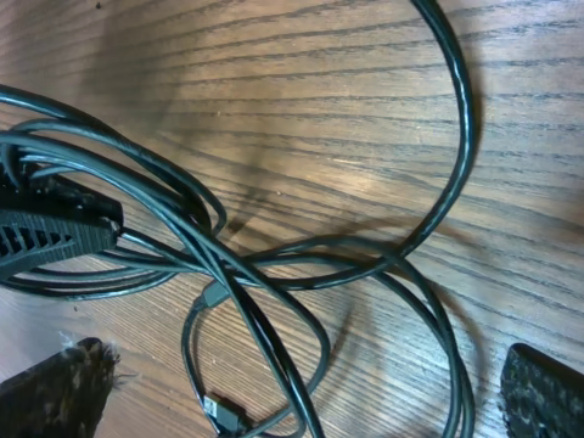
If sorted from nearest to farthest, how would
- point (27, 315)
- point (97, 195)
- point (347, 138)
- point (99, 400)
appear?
point (99, 400), point (347, 138), point (97, 195), point (27, 315)

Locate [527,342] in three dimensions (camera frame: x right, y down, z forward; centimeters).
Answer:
(7.8, 4.1, 12.6)

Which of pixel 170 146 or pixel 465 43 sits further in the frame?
pixel 170 146

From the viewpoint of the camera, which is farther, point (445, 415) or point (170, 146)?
point (170, 146)

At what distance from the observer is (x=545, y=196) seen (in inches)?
4.38

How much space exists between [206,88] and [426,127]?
103 millimetres

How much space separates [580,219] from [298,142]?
0.100 metres

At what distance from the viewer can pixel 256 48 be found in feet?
0.521

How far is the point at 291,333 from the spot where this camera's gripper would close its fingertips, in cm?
10.0

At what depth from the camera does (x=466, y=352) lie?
14.0cm

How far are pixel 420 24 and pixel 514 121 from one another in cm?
4.1

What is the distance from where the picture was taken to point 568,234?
4.34 inches

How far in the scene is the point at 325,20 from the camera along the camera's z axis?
0.138 meters

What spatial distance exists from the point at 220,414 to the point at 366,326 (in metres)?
0.134

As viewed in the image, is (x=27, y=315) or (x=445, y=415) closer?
(x=445, y=415)

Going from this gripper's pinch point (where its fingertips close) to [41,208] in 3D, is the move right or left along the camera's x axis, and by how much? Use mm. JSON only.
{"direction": "left", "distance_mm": 96}

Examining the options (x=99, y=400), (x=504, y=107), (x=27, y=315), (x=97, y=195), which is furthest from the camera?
(x=27, y=315)

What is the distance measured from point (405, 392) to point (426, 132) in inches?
4.17

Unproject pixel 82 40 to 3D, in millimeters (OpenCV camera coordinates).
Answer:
(-119, -102, 229)

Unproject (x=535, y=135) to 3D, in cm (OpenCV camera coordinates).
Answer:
(7.0, -2.4, 10.9)

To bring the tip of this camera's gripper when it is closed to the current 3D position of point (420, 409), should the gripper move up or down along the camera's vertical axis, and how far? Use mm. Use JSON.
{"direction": "down", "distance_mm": 44}

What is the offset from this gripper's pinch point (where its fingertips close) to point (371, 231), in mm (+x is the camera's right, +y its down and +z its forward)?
(26, -29, 55)

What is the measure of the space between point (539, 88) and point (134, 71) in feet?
0.613

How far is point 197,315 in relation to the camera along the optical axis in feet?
0.778

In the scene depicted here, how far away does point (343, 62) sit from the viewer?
0.138 metres

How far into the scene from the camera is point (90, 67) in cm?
23.2

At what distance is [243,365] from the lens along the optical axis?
22.3 cm
